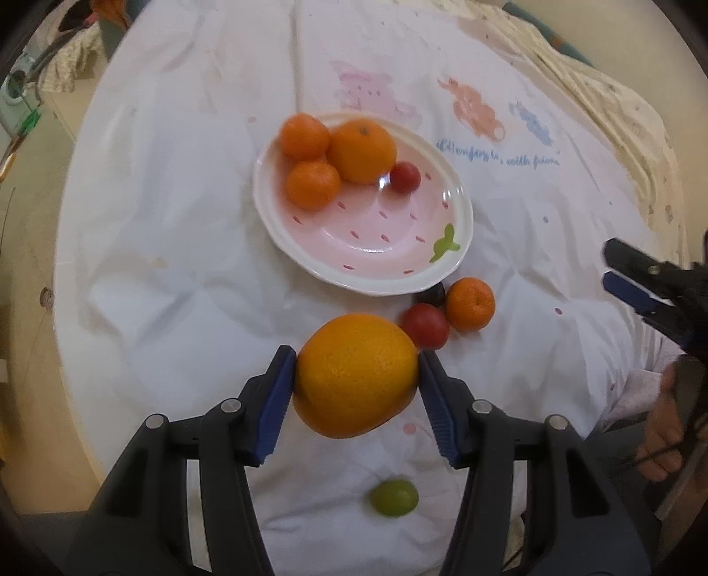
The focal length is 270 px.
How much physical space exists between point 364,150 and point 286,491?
0.257 metres

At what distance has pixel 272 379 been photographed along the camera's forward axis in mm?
90

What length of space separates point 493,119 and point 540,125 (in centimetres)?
15.9

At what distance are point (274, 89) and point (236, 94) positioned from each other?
0.150ft

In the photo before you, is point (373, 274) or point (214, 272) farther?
point (373, 274)

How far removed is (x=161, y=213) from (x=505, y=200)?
0.350 metres

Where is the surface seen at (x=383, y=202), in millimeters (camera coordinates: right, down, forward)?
(27, -77, 247)

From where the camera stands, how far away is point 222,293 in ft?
0.582

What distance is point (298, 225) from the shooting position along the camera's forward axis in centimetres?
21.2

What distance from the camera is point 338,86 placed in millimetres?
276

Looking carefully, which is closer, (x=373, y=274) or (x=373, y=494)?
(x=373, y=494)

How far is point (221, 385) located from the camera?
15.2cm

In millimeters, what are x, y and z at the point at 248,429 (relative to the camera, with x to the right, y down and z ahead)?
(-31, 42, 67)

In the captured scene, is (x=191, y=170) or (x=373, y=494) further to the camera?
(x=191, y=170)

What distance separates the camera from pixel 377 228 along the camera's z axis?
0.237 meters

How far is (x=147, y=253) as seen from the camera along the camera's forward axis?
0.154 m

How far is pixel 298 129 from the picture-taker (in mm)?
189
